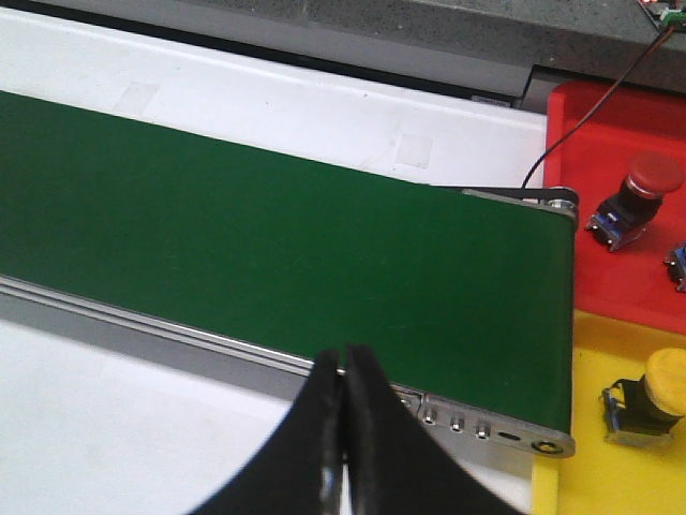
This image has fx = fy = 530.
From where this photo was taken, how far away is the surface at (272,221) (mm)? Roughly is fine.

343

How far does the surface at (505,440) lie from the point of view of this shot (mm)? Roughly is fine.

283

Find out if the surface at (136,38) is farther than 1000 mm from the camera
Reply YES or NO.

NO

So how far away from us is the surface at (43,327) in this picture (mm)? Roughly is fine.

372

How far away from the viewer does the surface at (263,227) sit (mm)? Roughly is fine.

340

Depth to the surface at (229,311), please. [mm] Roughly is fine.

303

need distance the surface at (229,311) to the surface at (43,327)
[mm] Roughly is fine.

160

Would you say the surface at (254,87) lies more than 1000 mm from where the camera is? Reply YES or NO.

NO

